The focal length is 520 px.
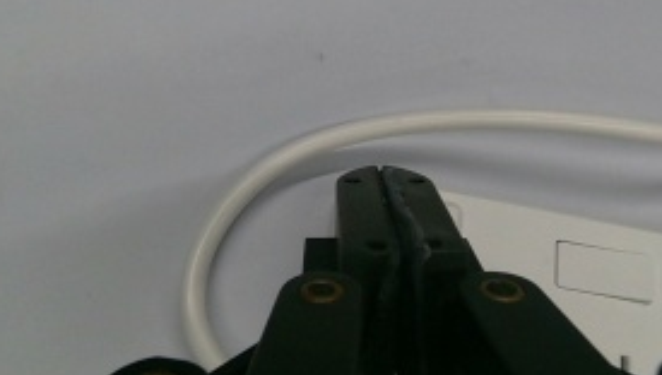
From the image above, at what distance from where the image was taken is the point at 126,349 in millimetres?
148

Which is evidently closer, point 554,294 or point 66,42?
point 554,294

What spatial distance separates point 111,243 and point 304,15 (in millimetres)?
102

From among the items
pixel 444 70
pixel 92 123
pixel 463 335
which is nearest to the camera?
pixel 463 335

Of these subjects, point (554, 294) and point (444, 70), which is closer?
point (554, 294)

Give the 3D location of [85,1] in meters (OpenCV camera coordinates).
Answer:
(-0.083, -0.063, 0.182)

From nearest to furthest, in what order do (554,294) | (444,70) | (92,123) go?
(554,294) < (92,123) < (444,70)

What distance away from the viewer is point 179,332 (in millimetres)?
152

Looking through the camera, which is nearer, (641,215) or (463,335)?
(463,335)

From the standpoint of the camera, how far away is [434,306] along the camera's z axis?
0.081 m

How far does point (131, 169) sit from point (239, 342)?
0.209 feet

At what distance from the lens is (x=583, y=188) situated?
0.182 metres

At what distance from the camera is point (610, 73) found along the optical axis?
0.199 metres

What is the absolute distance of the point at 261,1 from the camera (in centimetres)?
19.0

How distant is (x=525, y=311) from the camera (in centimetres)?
7.1

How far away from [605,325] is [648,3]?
5.68 inches

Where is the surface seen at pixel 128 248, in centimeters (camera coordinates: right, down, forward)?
(-6.1, 1.9, 15.7)

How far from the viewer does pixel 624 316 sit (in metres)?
0.143

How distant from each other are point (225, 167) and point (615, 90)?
148mm

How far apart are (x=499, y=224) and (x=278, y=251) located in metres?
0.067

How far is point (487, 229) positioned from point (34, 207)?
133 millimetres

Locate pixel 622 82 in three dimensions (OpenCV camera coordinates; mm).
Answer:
(112, -40, 198)

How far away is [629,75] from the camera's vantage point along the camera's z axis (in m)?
0.199
